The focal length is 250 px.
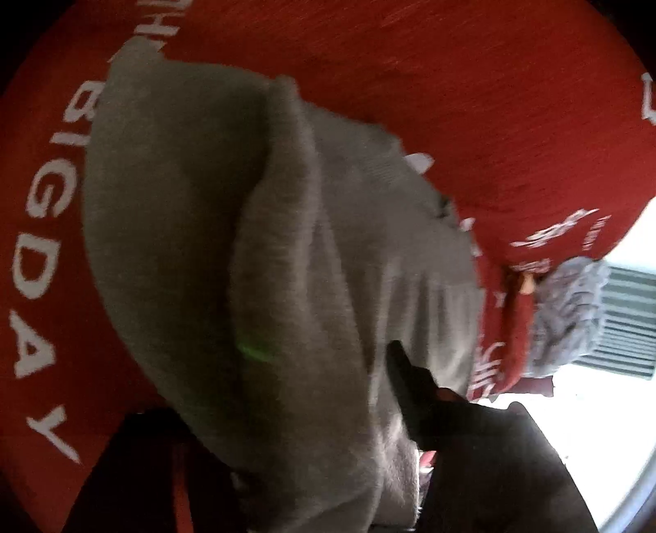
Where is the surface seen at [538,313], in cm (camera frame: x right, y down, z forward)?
(77.2, 13.2, 68.6)

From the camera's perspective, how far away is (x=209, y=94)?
9.3cm

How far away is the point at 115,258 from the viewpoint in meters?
0.072

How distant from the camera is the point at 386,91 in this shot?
150mm

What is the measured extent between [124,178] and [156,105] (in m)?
0.041

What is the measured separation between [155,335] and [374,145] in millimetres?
194

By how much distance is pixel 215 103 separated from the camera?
96 millimetres

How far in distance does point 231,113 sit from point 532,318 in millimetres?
988

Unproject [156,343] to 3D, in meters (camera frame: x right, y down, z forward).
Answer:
(-0.065, 0.025, 0.078)

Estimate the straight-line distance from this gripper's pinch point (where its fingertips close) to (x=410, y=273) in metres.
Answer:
0.087

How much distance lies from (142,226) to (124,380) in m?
0.071

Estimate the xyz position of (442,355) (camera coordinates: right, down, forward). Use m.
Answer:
(0.106, 0.072, 0.211)

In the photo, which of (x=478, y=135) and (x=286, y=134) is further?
(x=478, y=135)

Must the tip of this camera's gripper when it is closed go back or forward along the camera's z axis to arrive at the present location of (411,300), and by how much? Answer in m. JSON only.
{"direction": "forward", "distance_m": 0.047}

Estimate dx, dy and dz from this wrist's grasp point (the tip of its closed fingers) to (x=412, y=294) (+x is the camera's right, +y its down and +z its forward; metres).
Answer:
(0.062, -0.023, 0.048)

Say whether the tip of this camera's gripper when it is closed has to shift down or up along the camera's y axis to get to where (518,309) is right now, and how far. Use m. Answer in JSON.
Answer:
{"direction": "down", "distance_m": 0.068}

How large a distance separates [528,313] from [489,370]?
0.810ft

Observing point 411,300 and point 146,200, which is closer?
point 146,200

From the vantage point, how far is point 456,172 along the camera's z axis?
24.7 cm

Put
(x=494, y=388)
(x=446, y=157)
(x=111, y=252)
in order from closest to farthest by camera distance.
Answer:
(x=111, y=252) → (x=446, y=157) → (x=494, y=388)

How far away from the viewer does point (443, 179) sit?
26.8 cm

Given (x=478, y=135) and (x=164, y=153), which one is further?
(x=478, y=135)

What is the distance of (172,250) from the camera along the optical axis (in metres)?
0.088

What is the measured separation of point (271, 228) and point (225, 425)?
3.20 inches

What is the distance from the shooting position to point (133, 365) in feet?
0.283

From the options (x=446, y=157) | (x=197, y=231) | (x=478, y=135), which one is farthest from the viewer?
(x=446, y=157)

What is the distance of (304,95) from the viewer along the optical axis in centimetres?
15.7
